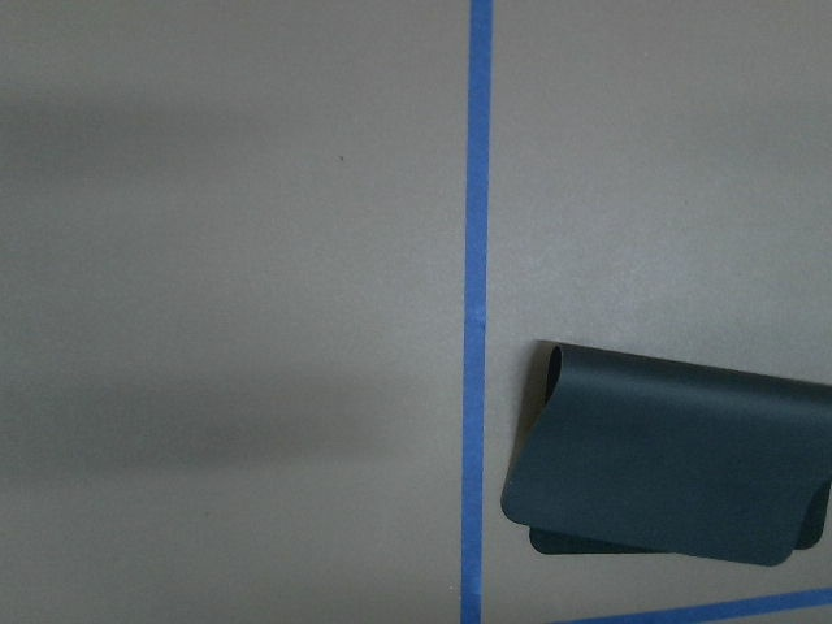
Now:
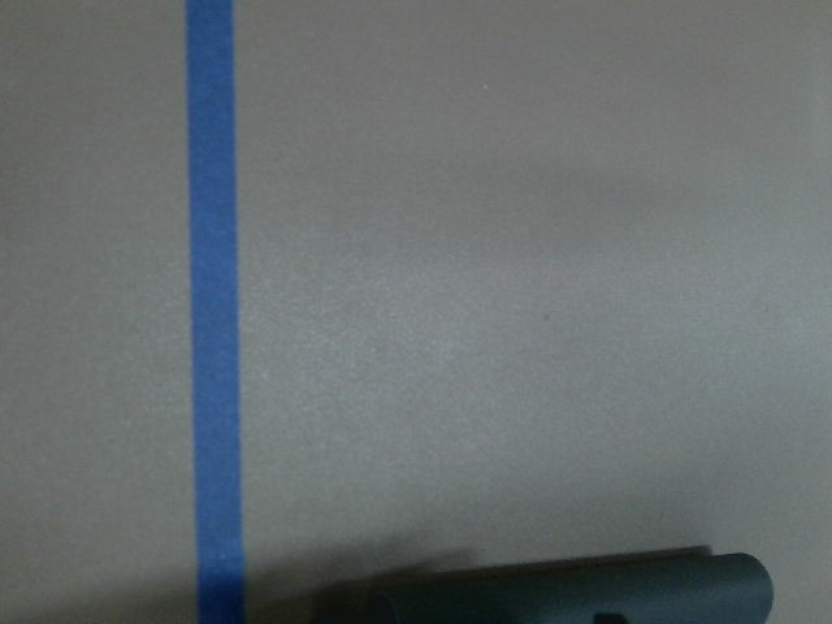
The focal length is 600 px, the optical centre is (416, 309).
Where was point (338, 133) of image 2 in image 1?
[544, 92]
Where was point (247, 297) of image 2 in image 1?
[492, 184]
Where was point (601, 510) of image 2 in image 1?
[730, 342]
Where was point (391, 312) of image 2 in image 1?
[573, 195]
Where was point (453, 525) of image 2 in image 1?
[609, 327]
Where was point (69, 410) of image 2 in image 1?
[412, 234]
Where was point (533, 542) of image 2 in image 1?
[669, 351]
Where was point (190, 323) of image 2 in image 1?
[464, 197]
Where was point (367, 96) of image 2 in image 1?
[562, 69]
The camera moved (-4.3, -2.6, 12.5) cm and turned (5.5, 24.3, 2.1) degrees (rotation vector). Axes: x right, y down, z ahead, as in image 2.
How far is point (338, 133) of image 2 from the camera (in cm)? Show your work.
Same point in image 1: (544, 92)
Lens distortion: small
With the camera's turn undone = (544, 92) rotated by (-5.5, -24.3, -2.1) degrees = (279, 155)
Parallax in x = 279 - 338 = -59 px
Pixels from centre = 279 - 416 = -137 px
Depth = (focal length * move right - pixels from centre * move ahead) / parallax = (600 * (-4.3) - (-137) * 12.5) / (-59) = (-2580 - (-1712.5)) / (-59) = -867.5 / (-59) = 14.7 cm
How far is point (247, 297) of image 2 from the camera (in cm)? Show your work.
Same point in image 1: (492, 184)
Lens distortion: small
With the camera's turn undone = (492, 184) rotated by (-5.5, -24.3, -2.1) degrees = (229, 242)
Parallax in y = 242 - 297 = -55 px
Pixels from centre = 242 - 309 = -67 px
Depth = (focal length * move down - pixels from centre * move ahead) / parallax = (600 * (-2.6) - (-67) * 12.5) / (-55) = (-1560 - (-837.5)) / (-55) = -722.5 / (-55) = 13.1 cm
